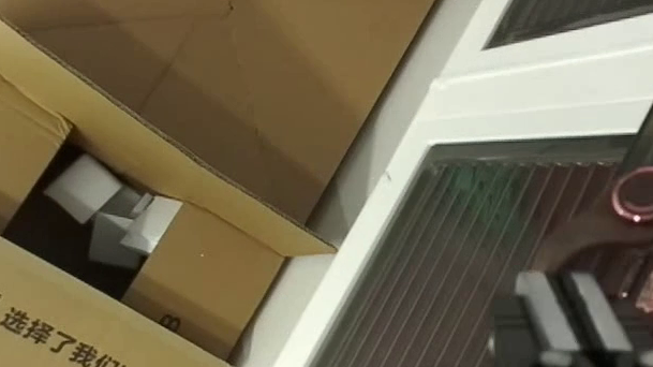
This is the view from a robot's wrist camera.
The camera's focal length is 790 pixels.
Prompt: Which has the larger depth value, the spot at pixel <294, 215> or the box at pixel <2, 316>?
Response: the spot at pixel <294, 215>

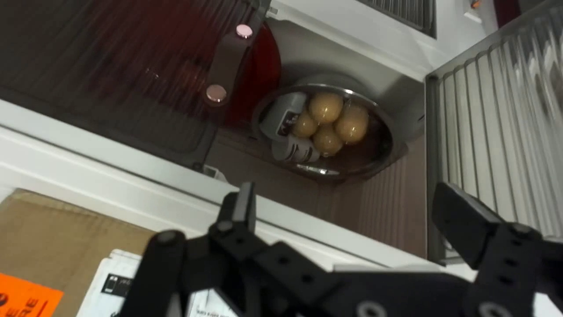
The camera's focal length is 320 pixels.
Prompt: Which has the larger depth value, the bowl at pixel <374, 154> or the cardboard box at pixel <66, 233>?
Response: the bowl

